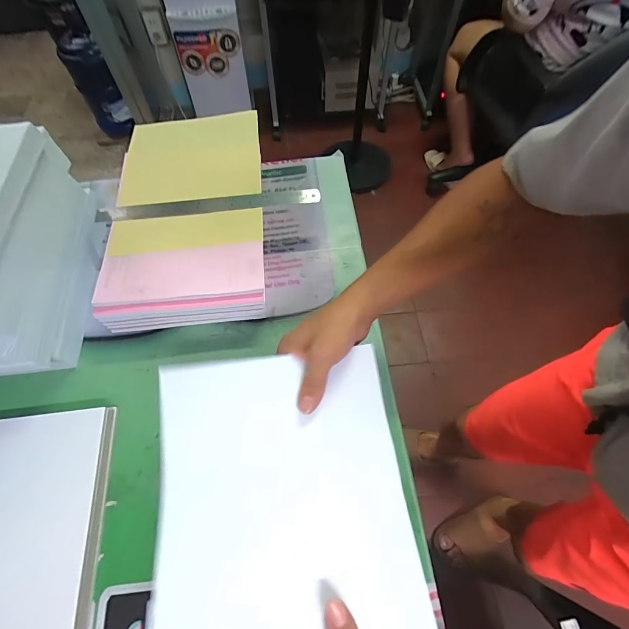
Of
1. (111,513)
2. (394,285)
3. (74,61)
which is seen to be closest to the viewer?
(394,285)

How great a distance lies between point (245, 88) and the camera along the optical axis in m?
1.592

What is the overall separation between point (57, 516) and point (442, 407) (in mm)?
1082

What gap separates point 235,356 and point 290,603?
0.270 meters

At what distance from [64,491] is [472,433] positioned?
1.988 ft

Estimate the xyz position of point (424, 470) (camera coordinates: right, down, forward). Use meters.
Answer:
(0.339, 0.479, 1.072)

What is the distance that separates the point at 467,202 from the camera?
34.5 cm

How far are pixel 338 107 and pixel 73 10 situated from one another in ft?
3.639

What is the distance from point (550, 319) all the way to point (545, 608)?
824 millimetres

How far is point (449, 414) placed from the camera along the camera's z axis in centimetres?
118.3

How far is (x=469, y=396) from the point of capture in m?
1.184

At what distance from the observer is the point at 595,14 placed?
85.6cm

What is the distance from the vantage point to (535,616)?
871 millimetres

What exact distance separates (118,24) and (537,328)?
199.7 cm

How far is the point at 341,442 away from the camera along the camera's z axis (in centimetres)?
33.2

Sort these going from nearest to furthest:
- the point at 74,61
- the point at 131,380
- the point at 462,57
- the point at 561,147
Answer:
the point at 561,147
the point at 131,380
the point at 462,57
the point at 74,61

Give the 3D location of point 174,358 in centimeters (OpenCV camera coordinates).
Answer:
(-18.7, 5.9, 46.6)

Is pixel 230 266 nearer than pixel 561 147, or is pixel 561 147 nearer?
pixel 561 147

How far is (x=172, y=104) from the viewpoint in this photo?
169.9 cm

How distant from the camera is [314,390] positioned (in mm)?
334

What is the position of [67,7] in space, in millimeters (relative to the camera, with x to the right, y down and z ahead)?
(-930, -1158, 1311)

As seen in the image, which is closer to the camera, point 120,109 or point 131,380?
point 131,380

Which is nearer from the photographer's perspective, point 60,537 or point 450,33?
point 60,537
